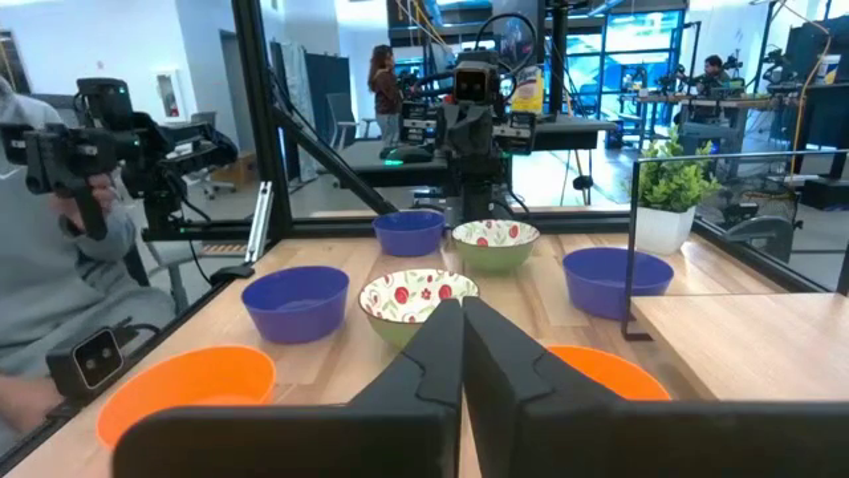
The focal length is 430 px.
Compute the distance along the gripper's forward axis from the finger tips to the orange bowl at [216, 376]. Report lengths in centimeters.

20.2

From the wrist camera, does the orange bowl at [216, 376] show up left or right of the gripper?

left

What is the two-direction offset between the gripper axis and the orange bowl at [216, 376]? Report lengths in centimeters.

left: 18.2, down: 17.6

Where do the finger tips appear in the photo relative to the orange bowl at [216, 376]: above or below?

above

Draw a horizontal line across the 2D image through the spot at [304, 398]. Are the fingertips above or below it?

above

